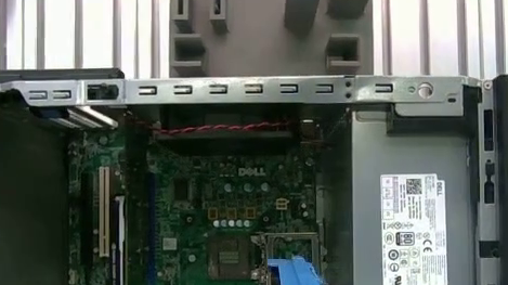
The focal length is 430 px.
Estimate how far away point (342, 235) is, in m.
0.319
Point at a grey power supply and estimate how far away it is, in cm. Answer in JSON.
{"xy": [412, 228], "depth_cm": 28.1}
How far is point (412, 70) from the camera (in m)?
0.444
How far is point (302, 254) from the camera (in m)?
0.417
